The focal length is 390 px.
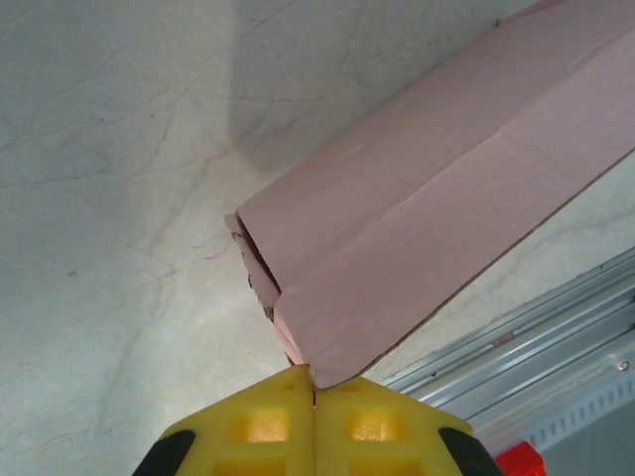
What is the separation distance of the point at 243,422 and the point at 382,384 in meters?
0.250

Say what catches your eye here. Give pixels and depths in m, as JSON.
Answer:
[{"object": "aluminium rail", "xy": [536, 338], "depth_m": 0.325}]

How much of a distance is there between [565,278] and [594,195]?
6.8cm

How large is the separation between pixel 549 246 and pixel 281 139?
222 mm

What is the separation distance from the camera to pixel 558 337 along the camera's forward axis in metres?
0.331

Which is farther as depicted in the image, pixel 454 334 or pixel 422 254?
pixel 454 334

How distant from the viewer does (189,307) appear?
241 mm

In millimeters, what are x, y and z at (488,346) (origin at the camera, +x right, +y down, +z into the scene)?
(143, 87, 313)

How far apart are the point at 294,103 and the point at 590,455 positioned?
454 millimetres

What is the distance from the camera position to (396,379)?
30.0 cm

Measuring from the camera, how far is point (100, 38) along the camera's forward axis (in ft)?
0.618

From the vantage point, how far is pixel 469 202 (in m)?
0.106

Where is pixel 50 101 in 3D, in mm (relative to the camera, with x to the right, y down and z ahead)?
(-130, -68, 191)

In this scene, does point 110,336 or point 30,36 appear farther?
point 110,336

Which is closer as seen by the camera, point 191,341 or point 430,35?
point 430,35

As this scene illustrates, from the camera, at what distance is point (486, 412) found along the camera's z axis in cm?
33.7

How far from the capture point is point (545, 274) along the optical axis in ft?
1.001

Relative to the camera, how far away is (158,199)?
0.714 ft
